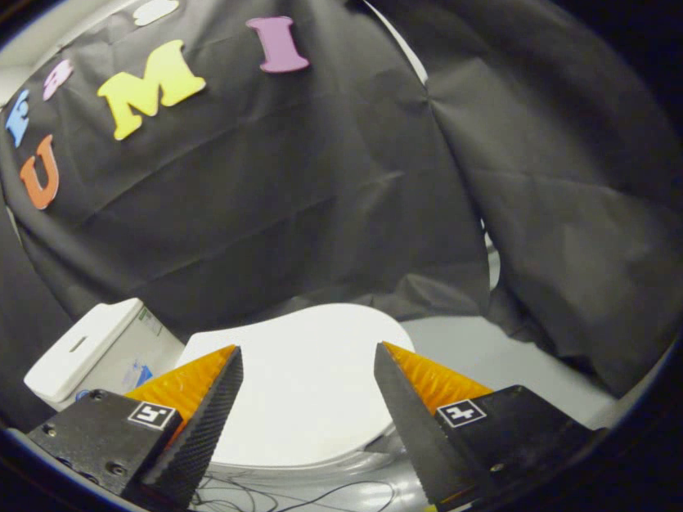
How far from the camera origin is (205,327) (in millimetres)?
1110

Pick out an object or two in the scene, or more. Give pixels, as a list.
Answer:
- white toilet lid [304,380]
- white tank [96,348]

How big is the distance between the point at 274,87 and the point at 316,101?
15.8cm

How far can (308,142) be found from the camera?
0.82 metres

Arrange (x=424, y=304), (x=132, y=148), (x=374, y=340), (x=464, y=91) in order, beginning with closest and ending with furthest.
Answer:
1. (x=374, y=340)
2. (x=464, y=91)
3. (x=132, y=148)
4. (x=424, y=304)

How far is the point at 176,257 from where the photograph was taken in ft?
2.98

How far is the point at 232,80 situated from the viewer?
62.8cm

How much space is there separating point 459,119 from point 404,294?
0.83 meters

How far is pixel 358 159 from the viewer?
873mm

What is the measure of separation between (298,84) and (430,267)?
93.8cm

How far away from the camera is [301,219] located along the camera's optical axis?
37.60 inches

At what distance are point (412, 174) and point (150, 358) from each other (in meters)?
0.98

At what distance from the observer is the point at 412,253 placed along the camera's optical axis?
1.04m

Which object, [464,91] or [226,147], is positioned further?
[226,147]

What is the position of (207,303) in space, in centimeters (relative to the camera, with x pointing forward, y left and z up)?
(104.7, 58.8, -24.8)

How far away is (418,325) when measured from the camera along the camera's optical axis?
1.04 metres

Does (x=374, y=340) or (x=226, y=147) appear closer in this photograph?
(x=374, y=340)

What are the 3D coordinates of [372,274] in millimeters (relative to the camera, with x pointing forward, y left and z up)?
(1112, -132, -89)
